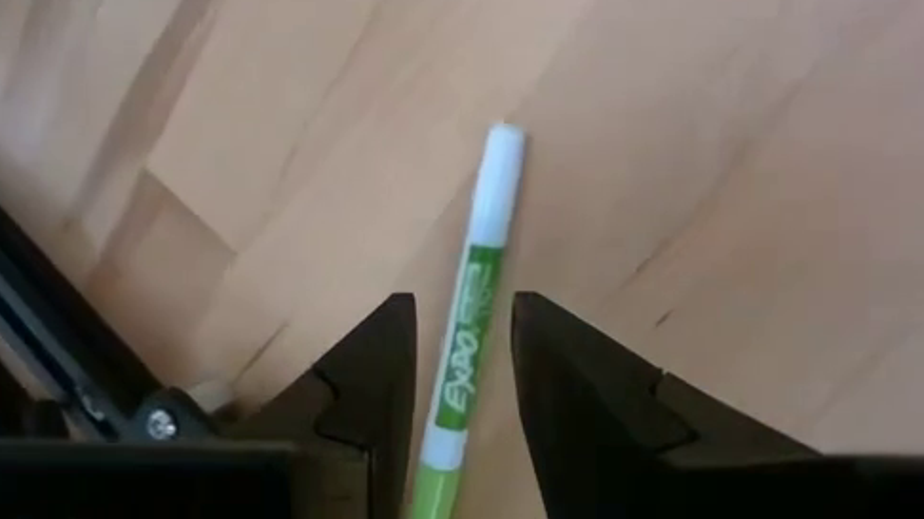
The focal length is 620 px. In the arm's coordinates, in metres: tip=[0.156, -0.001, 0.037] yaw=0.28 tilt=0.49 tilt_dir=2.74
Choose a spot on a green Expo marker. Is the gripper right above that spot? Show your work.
Green Expo marker: pixel (499, 179)
Where the gripper would land: (505, 277)
Offset right in the image ≈ -0.001 m
Offset up in the image ≈ 0.025 m
Image right, in the arm's axes = (cos(yaw), sin(yaw)) = (cos(0.28), sin(0.28)) = (0.961, 0.276)
Image up, in the arm's axes = (-sin(yaw), cos(yaw)) = (-0.276, 0.961)
Move = offset right * image right + offset up * image up = -0.001 * (0.961, 0.276) + 0.025 * (-0.276, 0.961) = (-0.008, 0.024) m
Goal = tip + move = (0.156, -0.001) + (-0.008, 0.024) = (0.148, 0.023) m
Distance to move = sqrt((-0.008)^2 + 0.024^2) = 0.025 m
Lined up (within 0.02 m)? 0.025 >= 0.02, so no
